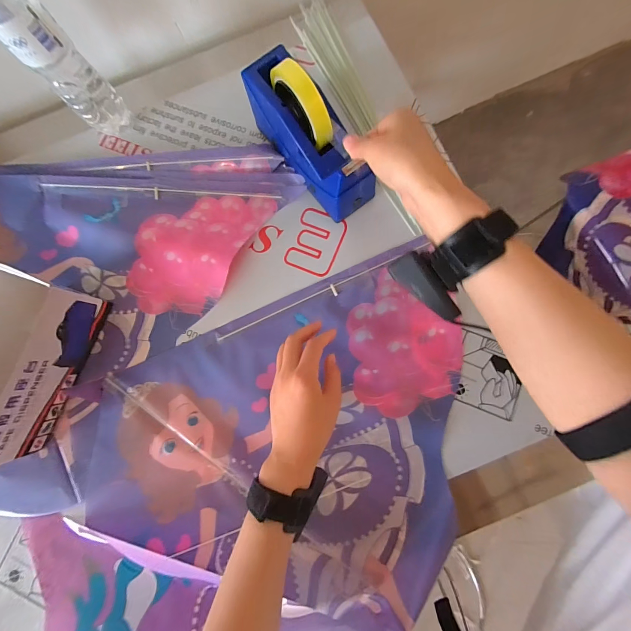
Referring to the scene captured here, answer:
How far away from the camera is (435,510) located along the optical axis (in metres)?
0.36

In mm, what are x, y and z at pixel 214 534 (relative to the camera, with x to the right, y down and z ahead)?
(-126, 274, 386)

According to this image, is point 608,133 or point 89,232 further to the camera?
point 608,133

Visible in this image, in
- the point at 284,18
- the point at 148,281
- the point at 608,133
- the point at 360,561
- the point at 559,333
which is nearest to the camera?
the point at 559,333

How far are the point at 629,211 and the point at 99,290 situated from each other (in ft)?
2.58

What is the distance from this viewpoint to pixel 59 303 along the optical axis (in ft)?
1.15

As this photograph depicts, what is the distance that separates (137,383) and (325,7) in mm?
659

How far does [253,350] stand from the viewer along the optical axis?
0.41 meters

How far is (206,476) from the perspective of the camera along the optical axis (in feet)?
1.29

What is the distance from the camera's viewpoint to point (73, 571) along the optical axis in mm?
394

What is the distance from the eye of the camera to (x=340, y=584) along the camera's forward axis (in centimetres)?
36.5

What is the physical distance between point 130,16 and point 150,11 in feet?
0.10

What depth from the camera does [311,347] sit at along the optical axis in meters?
0.33

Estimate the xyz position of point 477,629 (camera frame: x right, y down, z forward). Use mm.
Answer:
(391, 756, 732)

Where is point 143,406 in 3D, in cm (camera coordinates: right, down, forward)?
(-23.0, 12.2, 41.1)

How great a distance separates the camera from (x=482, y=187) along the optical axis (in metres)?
0.94

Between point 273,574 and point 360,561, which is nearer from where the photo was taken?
point 273,574

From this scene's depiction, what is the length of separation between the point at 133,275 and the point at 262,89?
30.5 centimetres

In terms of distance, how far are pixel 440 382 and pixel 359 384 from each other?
102mm

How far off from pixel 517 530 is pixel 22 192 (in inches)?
48.11

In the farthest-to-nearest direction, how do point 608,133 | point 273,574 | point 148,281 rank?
1. point 608,133
2. point 148,281
3. point 273,574

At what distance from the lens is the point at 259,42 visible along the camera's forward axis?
0.51 metres

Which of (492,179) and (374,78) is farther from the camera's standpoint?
(492,179)
